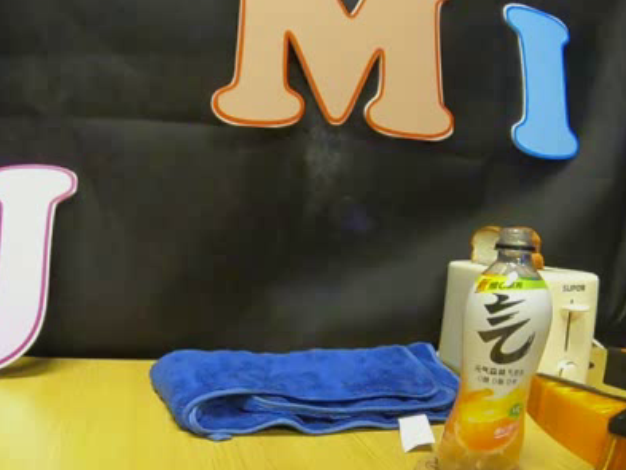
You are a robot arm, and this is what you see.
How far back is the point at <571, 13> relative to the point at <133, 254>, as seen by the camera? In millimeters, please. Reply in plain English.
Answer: by 128mm
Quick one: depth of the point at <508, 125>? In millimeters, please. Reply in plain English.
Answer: About 711mm from the camera.
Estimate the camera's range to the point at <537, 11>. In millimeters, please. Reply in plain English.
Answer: That's 709mm.
